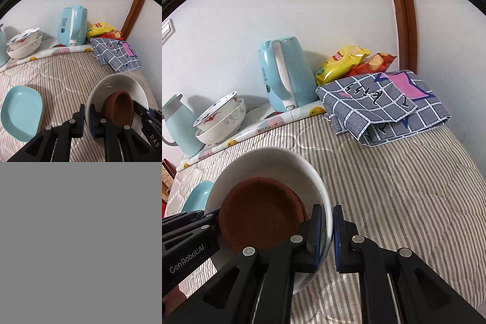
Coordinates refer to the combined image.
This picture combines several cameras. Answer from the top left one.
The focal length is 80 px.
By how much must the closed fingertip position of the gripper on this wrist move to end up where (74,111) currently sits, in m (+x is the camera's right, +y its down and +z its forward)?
(-0.029, 0.038, 0.071)

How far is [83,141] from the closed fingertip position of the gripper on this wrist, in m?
0.116

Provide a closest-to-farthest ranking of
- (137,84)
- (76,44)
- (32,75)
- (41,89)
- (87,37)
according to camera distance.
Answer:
1. (137,84)
2. (41,89)
3. (32,75)
4. (76,44)
5. (87,37)

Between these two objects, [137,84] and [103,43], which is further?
[103,43]

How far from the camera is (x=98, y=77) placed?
273 mm

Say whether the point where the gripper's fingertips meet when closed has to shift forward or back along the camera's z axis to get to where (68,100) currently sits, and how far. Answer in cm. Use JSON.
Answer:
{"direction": "forward", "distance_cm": 8.6}

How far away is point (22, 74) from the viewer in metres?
0.237

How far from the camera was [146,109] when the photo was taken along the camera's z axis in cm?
9.1

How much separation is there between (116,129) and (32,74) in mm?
295

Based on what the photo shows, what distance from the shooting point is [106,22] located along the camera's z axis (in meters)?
0.401

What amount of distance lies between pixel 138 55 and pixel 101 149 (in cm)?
61.6

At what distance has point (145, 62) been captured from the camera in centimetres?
39.3

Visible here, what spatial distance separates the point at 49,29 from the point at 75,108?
0.446 meters

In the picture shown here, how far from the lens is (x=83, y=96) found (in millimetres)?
227

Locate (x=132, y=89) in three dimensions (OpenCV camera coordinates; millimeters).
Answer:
(98, 15, 123)

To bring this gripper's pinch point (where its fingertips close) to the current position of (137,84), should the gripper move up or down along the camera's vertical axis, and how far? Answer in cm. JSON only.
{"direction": "up", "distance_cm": 3.9}

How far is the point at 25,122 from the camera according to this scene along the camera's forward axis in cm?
14.5

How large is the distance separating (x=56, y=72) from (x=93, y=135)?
0.238m

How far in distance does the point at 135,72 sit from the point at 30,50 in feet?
1.700

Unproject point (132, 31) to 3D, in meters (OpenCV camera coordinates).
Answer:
(0.391, -0.409, 0.411)

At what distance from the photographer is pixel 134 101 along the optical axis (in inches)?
4.65

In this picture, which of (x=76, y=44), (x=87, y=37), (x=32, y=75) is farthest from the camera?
(x=87, y=37)

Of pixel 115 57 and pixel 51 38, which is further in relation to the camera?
pixel 51 38

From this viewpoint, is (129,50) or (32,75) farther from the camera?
(129,50)

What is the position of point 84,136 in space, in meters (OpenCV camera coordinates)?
(0.006, 0.143, 0.162)

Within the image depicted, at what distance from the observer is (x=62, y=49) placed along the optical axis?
0.976 ft

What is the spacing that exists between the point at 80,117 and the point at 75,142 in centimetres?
13.3
